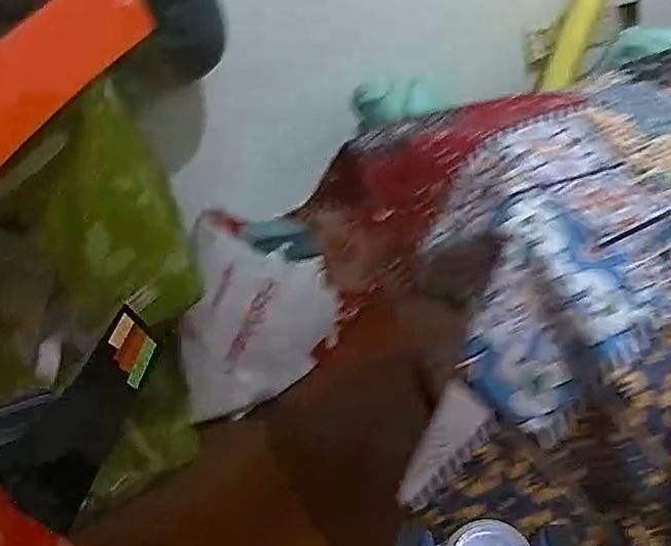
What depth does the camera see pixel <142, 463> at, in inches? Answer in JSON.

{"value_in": 36.8}

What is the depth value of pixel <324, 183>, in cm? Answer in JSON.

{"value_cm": 64.2}

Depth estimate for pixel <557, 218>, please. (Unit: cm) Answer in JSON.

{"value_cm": 39.3}

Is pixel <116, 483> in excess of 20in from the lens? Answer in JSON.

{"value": true}

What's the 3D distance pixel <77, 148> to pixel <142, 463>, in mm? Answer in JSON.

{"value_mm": 542}

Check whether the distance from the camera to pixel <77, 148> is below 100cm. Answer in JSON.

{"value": true}

